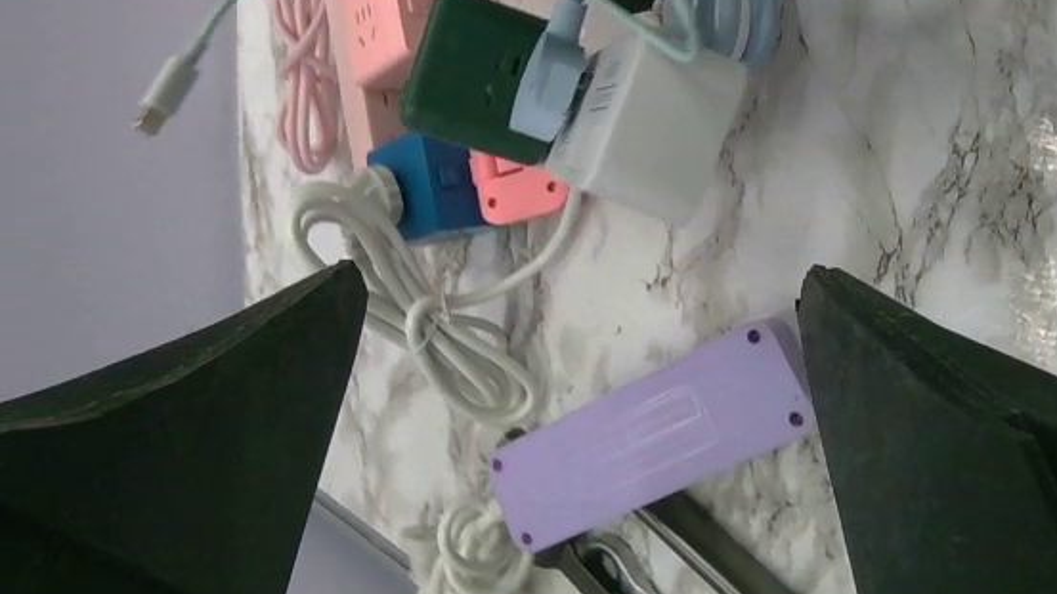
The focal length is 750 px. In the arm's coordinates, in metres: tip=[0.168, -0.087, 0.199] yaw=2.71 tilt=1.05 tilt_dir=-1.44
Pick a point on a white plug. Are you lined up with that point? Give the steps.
White plug: pixel (639, 148)
Going straight down, the gripper lands at: (933, 225)
Offset right in the picture ≈ -0.025 m
Offset up in the picture ≈ 0.029 m
Picture right, in the arm's axes = (cos(yaw), sin(yaw)) = (cos(2.71), sin(2.71)) = (-0.908, 0.418)
Picture up, in the arm's axes = (-sin(yaw), cos(yaw)) = (-0.418, -0.908)
Move = offset right * picture right + offset up * picture up = -0.025 * (-0.908, 0.418) + 0.029 * (-0.418, -0.908) = (0.011, -0.037) m
Target = tip + move = (0.168, -0.087) + (0.011, -0.037) = (0.179, -0.124) m
Length of the move = sqrt(0.011^2 + (-0.037)^2) = 0.039 m
Lined up (within 0.02 m)? 0.039 >= 0.02, so no
